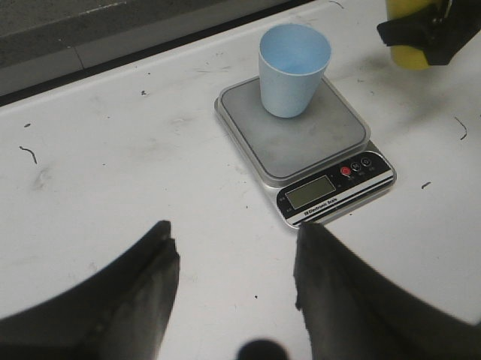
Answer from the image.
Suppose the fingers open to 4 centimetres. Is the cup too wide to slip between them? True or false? True.
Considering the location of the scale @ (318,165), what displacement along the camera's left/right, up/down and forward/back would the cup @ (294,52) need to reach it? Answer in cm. 2.5 centimetres to the right, 12.7 centimetres down and 0.8 centimetres back.
